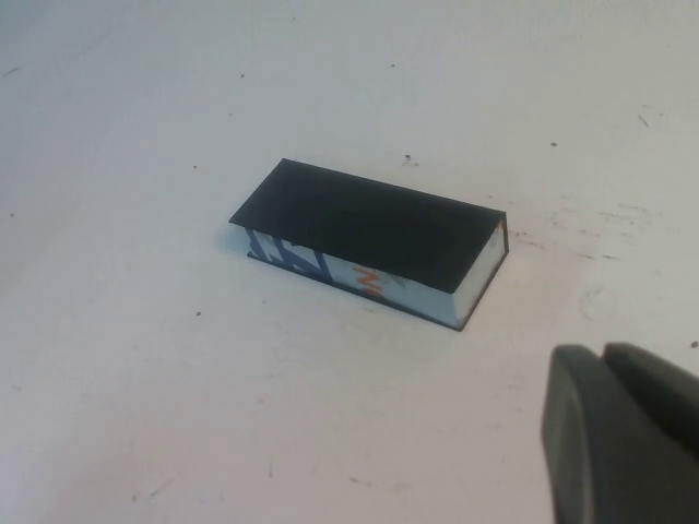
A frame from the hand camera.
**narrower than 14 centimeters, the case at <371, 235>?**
yes

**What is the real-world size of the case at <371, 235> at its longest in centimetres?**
18.0

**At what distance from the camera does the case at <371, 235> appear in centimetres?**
42.3

